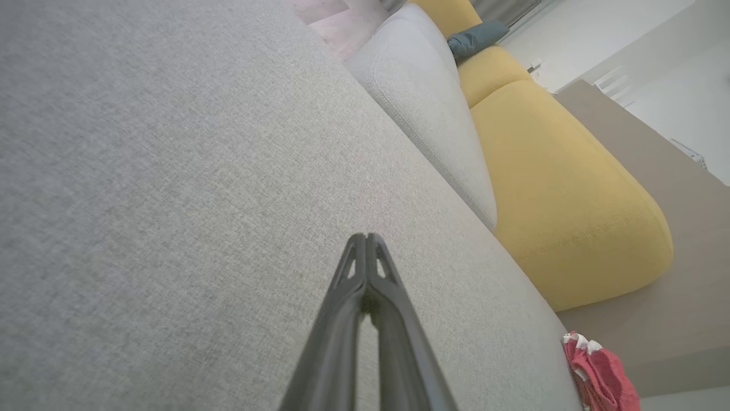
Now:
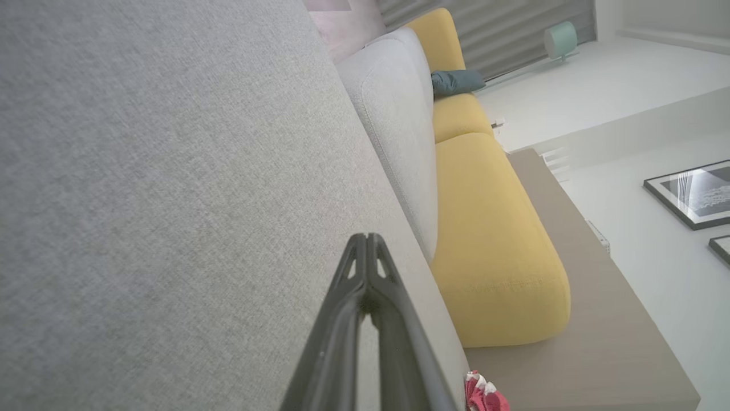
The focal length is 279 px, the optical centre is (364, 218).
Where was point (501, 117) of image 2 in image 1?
[536, 59]
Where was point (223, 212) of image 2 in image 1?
[256, 212]
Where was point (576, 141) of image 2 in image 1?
[632, 56]
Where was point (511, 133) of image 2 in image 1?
[554, 72]
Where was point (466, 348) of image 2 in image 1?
[559, 311]
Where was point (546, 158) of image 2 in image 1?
[601, 86]
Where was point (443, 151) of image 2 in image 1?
[480, 112]
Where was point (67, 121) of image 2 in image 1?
[105, 163]
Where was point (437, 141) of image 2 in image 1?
[471, 105]
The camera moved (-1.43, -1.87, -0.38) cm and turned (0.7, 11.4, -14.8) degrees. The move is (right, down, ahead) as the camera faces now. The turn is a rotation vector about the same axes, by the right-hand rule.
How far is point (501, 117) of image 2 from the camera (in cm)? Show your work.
In image 1: (536, 59)
Lens distortion: small
Corrected for the turn = (536, 59) rotated by (-0.7, -11.4, 14.8) degrees = (496, 117)
Parallax in x = 496 - 501 = -5 px, too small to triangulate
Depth by eye ≈ 233.8 cm
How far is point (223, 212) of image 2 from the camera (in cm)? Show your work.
In image 1: (256, 212)
Lens distortion: small
Corrected for the turn = (256, 212) rotated by (-0.7, -11.4, 14.8) degrees = (192, 177)
Parallax in y = 177 - 212 = -35 px
Pixels from centre = 177 - 218 = -41 px
Depth = (focal length × move down - pixels from centre × move ahead) / parallax = (279 × (-1.87) - (-41) × (-0.38)) / (-35) = (-521.73 - 15.58) / (-35) = -537.31 / (-35) = 15.4 cm
